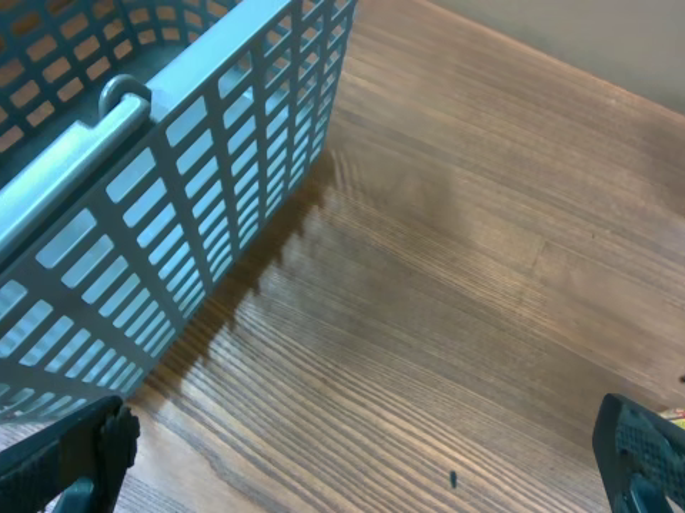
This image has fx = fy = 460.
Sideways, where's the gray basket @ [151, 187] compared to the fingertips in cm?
left 9.8

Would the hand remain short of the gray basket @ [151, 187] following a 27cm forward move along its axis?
No

